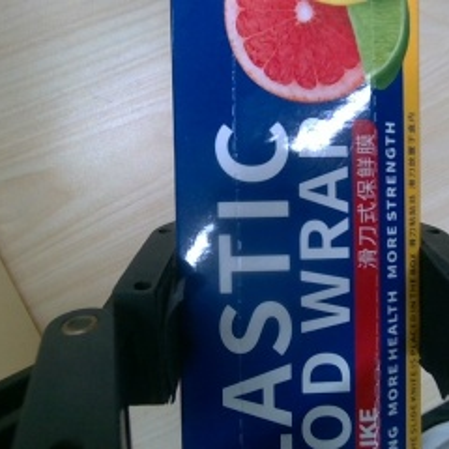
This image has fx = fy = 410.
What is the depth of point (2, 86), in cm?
21.4
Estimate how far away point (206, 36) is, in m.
0.082
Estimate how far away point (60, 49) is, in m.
0.216
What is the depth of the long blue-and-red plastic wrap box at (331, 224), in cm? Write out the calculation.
True span ≈ 5.1 cm
Opposite edges: (176, 224), (420, 224)
Span in pixels = 420 - 176 = 244 px
Distance from the camera = focal length × true span / span in pixels = 410 × 5.1 / 244 = 8.6 cm
